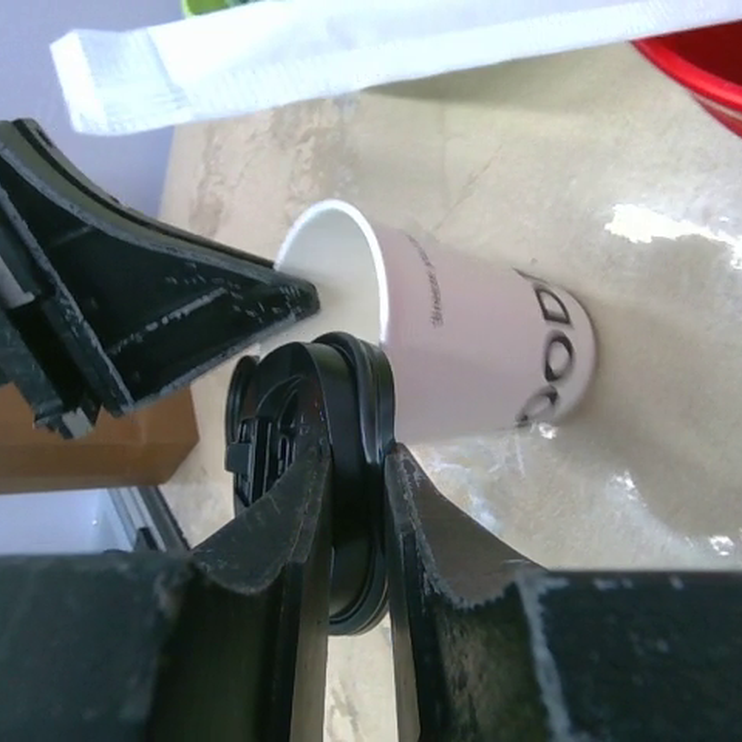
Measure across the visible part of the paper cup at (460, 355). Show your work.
Physical size ≈ 11.0 cm
Edges: (321, 302), (578, 401)
Apparent size = √((578 - 321)² + (401 - 302)²) = 275 px
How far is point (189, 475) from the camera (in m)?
0.598
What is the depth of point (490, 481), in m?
0.291
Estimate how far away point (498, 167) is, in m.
0.294
